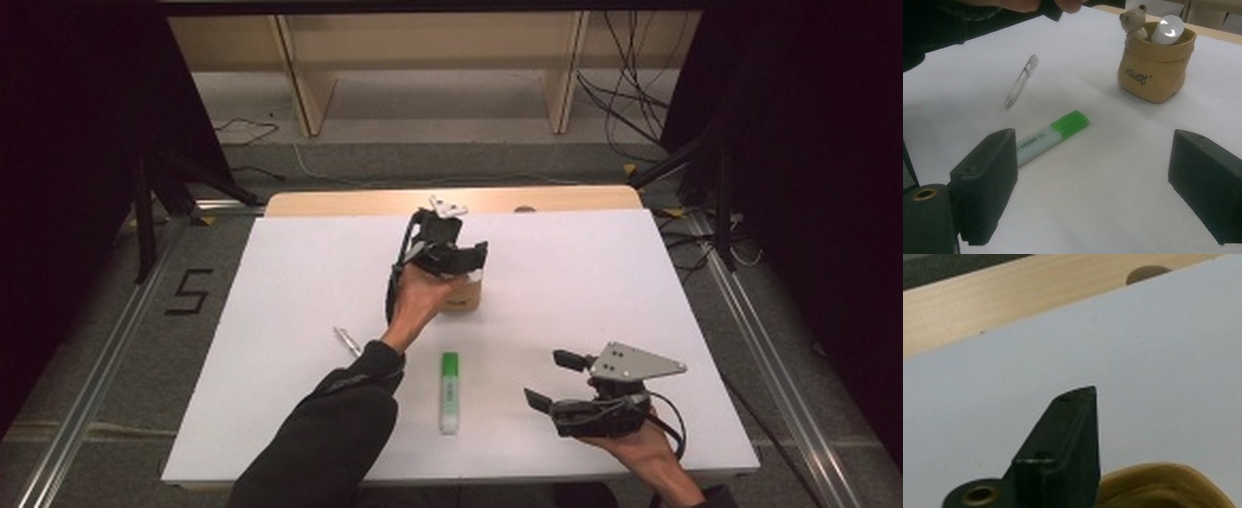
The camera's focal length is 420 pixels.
[INFO] closest between the holder located at (x=1155, y=500) and the spot at (x=1026, y=504): spot at (x=1026, y=504)
[INFO] closest between the spot at (x=997, y=274) and the spot at (x=1010, y=357): spot at (x=1010, y=357)
[INFO] closest between the spot at (x=1238, y=357) and the spot at (x=1068, y=287): spot at (x=1238, y=357)
[INFO] the spot at (x=1185, y=345) range from camera (cm): 29
[INFO] distance camera to the spot at (x=987, y=439) (cm): 26
[INFO] the holder located at (x=1155, y=500)–the spot at (x=1185, y=345) distance (cm): 16
[INFO] Euclidean distance the spot at (x=987, y=439) to the spot at (x=1010, y=357) (cm): 6
